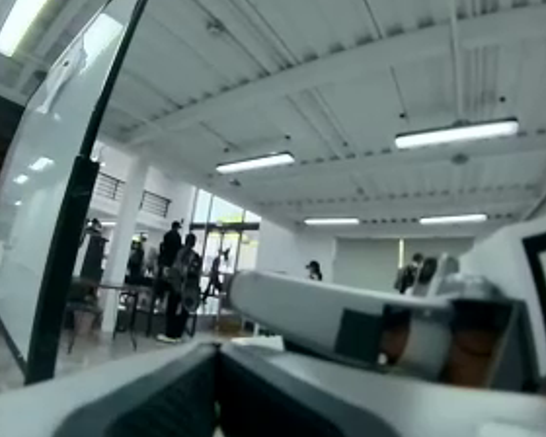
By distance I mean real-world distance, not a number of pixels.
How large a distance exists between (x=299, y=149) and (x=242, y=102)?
53.91 inches

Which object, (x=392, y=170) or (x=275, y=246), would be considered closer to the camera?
(x=392, y=170)

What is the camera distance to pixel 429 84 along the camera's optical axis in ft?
7.711

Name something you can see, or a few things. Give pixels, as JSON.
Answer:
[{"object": "whiteboard", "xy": [51, 215]}]

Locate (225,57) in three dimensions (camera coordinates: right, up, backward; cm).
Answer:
(-35.5, 134.7, -223.5)

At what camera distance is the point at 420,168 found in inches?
152.98

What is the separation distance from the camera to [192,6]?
5.586 ft

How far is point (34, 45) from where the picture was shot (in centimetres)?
187.0

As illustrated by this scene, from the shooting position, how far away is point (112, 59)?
403 mm

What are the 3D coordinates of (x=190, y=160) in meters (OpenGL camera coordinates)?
(-1.176, 0.836, -4.062)

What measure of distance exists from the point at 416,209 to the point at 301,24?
12.301 ft

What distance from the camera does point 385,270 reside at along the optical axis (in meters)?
5.077

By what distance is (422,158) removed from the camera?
11.599 ft

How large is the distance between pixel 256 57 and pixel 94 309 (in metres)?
3.258

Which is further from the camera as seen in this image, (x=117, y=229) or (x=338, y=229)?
(x=338, y=229)

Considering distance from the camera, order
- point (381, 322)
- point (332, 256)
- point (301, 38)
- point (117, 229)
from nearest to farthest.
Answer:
point (381, 322)
point (301, 38)
point (117, 229)
point (332, 256)

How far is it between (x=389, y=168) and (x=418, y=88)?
1581 mm

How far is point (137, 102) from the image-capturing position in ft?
9.561
